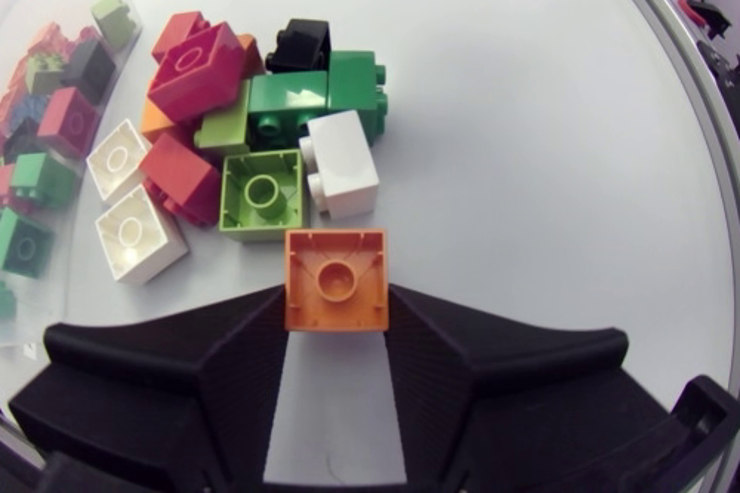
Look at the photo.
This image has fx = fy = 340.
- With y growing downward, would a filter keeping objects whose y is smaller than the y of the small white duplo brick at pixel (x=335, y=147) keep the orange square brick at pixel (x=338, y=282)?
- No.
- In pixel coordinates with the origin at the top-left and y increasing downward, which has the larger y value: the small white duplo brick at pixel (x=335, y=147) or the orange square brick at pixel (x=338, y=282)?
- The orange square brick.
